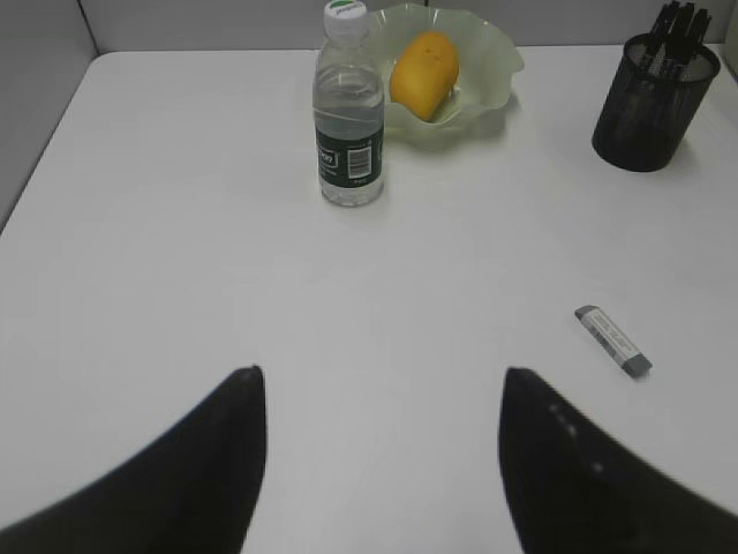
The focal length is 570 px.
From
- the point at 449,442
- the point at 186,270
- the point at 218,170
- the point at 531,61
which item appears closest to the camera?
the point at 449,442

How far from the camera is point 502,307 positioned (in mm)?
446

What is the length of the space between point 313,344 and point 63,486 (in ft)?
0.589

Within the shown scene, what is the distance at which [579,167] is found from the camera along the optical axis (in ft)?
1.824

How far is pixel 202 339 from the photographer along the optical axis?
16.71 inches

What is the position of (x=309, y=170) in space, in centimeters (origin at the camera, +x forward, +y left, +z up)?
(55.0, 5.7, 8.4)

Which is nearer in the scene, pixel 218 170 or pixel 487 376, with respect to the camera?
pixel 487 376

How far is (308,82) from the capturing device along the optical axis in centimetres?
64.9

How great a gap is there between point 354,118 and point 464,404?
0.231 metres

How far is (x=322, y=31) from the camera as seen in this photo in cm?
68.1

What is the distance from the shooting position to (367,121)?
452 mm

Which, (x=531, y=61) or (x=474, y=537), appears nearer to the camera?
(x=474, y=537)

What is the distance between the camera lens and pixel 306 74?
659 millimetres

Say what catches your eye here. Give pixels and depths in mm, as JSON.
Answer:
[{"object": "grey-tipped eraser", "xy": [614, 342], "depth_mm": 416}]

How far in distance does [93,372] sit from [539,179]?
0.415 meters

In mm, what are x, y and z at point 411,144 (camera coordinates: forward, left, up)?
(578, -43, 115)

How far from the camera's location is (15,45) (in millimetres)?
522

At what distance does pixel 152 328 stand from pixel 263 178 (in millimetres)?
182
